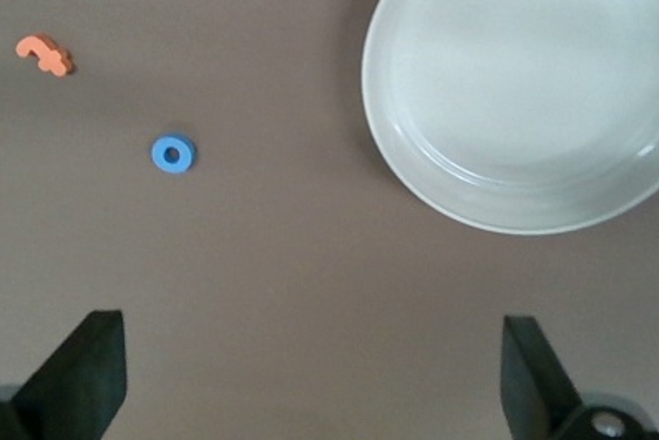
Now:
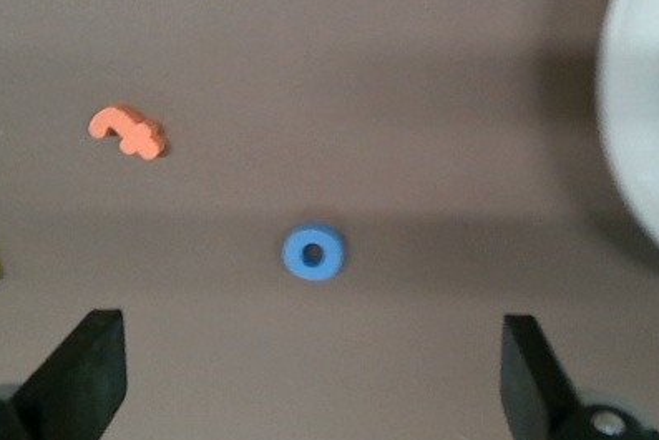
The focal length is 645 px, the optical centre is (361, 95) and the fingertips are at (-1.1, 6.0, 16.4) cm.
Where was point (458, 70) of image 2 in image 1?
[282, 39]
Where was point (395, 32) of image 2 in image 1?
[240, 8]
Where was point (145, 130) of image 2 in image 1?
[57, 55]
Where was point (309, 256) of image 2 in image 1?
[169, 155]
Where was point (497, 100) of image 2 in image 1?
[306, 62]
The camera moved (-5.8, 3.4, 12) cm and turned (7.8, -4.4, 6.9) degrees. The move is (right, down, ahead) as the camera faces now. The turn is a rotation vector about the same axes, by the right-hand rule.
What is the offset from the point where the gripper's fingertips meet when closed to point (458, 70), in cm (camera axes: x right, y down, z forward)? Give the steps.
Same point in image 1: (282, 39)
Lens distortion: small
With the camera's turn undone = (282, 39) rotated by (-7.8, 4.4, -6.9) degrees = (331, 134)
Disparity in x = 331 - 458 = -127 px
Pixels from centre = 331 - 361 = -30 px
Depth = (focal length · move right - pixels from centre · move ahead) / disparity = (645 · (-5.8) - (-30) · 12) / (-127) = (-3741 - (-360)) / (-127) = -3381 / (-127) = 26.6 cm
Right of the camera = (x - centre x) · depth / focal length = (458 - 361) · 26.6 / 645 = 4.0 cm
Down from the camera = (y - centre y) · depth / focal length = (70 - 95) · 26.6 / 645 = -1.0 cm
From the fingertips = (right, down, depth) - fingertips = (4.0, -1.0, 26.6) - (-1.1, 6.0, 16.4) = (5.1, -7.0, 10.2) cm
Between the fingers? no
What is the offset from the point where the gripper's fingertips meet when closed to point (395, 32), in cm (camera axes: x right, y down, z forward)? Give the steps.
Same point in image 1: (240, 8)
Lens distortion: small
With the camera's turn undone = (240, 8) rotated by (-7.8, 4.4, -6.9) degrees = (287, 109)
Disparity in x = 287 - 395 = -108 px
Pixels from centre = 287 - 361 = -74 px
Depth = (focal length · move right - pixels from centre · move ahead) / disparity = (645 · (-5.8) - (-74) · 12) / (-108) = (-3741 - (-888)) / (-108) = -2853 / (-108) = 26.4 cm
Right of the camera = (x - centre x) · depth / focal length = (395 - 361) · 26.4 / 645 = 1.4 cm
Down from the camera = (y - centre y) · depth / focal length = (32 - 95) · 26.4 / 645 = -2.6 cm
From the fingertips = (right, down, depth) - fingertips = (1.4, -2.6, 26.4) - (-1.1, 6.0, 16.4) = (2.5, -8.6, 10.0) cm
Between the fingers? no
